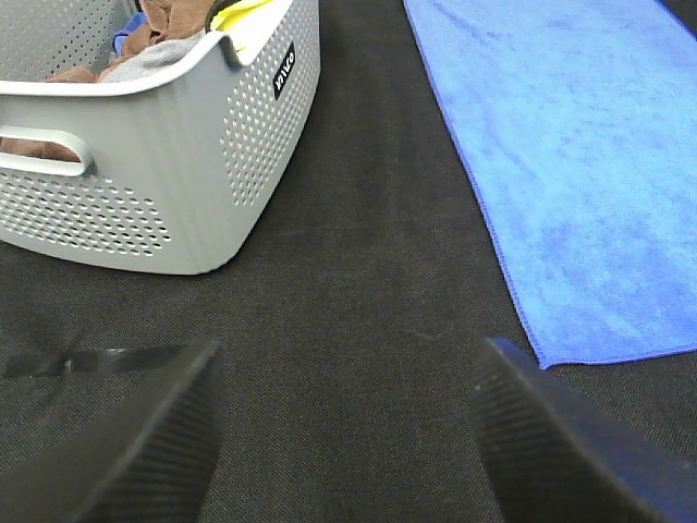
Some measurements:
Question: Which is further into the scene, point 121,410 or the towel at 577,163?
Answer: That would be the towel at 577,163.

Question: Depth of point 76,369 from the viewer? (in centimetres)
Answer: Point 76,369 sits about 38.8 centimetres away.

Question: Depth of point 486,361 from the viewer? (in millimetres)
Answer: Maybe 113 millimetres.

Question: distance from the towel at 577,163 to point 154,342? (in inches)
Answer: About 16.2 inches, straight-line.

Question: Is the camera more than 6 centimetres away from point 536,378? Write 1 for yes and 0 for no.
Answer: 1

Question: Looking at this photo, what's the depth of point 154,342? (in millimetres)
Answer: Looks like 401 millimetres.

